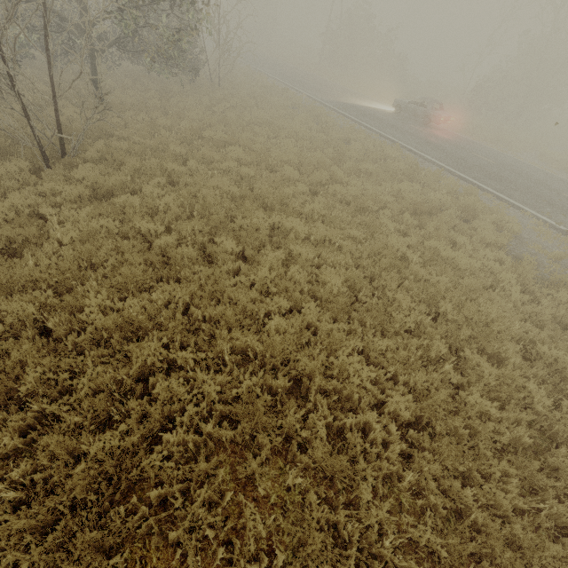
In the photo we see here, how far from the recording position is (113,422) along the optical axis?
3910 mm

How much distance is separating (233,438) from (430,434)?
9.99 ft

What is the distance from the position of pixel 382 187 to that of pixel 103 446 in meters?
11.0

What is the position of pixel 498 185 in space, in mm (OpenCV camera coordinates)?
(9593, -4429, 12711)

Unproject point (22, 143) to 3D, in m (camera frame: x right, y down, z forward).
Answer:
(-6.16, -3.32, 6.70)

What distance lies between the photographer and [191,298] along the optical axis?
5.32 metres

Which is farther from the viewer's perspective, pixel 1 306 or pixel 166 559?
pixel 1 306

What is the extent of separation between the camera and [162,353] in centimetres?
421

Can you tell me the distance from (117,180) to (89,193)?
3.22ft

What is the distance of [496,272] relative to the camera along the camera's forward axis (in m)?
7.51

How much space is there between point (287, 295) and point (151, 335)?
2.67 m

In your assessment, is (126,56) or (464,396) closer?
(464,396)

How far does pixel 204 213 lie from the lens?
7.62 meters

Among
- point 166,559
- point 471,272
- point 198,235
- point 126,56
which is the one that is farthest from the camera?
point 126,56

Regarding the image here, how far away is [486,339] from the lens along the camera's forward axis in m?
5.69

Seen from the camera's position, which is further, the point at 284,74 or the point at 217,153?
the point at 284,74

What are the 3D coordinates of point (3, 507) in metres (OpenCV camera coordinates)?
(-2.93, 2.33, 2.96)

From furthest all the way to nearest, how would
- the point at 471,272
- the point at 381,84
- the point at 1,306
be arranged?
the point at 381,84
the point at 471,272
the point at 1,306

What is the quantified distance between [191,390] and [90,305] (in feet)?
6.96

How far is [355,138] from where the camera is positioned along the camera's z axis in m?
14.7
